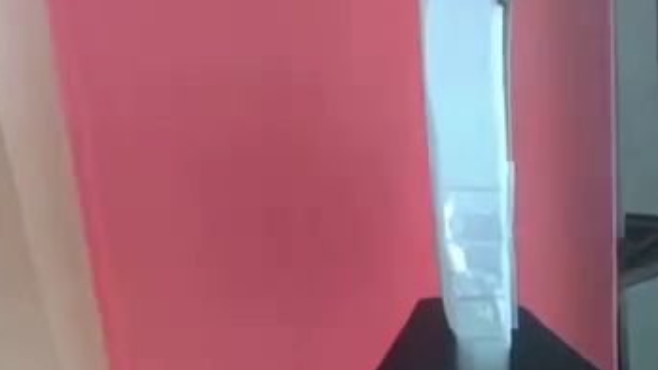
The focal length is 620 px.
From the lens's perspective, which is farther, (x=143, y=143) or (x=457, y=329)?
(x=143, y=143)

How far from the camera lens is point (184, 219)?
0.733 feet

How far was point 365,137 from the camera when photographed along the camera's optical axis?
9.94 inches

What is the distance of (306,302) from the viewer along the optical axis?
243 mm

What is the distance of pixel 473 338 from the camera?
84 millimetres

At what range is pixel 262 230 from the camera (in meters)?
0.236

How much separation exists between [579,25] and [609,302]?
110 mm

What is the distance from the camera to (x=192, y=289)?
0.225 metres

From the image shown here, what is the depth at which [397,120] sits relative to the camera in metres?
0.258

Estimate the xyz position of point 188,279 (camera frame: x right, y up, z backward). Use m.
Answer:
(-0.049, -0.034, -0.224)

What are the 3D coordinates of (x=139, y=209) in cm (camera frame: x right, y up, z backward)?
(-6.3, -0.9, -21.7)

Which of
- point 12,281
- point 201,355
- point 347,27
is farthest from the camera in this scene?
point 347,27

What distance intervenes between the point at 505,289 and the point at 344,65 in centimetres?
17.6

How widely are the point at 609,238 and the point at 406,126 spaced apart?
0.095m

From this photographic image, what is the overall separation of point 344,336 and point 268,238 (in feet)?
0.174

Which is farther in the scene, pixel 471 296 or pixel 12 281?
pixel 12 281

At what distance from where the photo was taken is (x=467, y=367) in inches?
3.22
